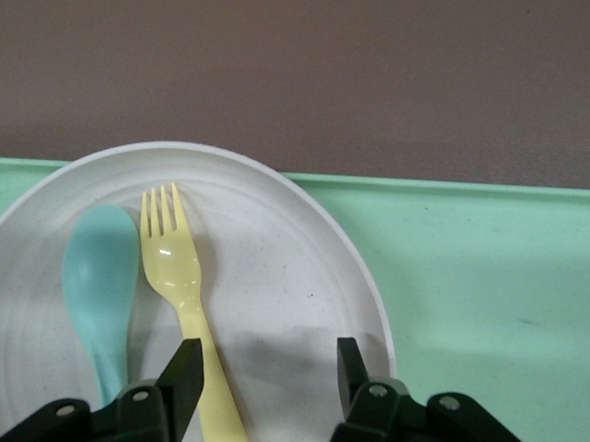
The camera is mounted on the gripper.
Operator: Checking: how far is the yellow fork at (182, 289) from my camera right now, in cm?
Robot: approx. 17.4cm
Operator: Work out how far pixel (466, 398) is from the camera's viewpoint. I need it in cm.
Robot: approx. 10.7cm
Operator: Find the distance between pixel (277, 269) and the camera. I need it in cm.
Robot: approx. 17.5cm
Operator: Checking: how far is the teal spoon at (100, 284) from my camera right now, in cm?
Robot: approx. 16.2cm
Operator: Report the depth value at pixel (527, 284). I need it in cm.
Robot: approx. 17.7cm
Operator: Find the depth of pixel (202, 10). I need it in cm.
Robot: approx. 19.4cm
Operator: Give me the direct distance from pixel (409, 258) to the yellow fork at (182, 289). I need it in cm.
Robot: approx. 10.7cm
